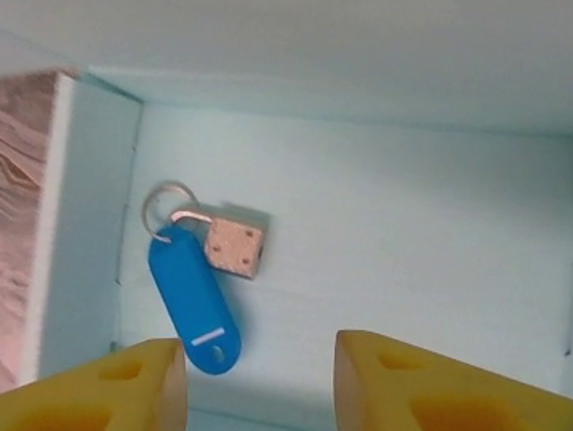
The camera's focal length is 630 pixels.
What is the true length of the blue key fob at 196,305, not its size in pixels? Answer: 4.8 centimetres
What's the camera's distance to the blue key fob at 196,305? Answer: 19.5 centimetres
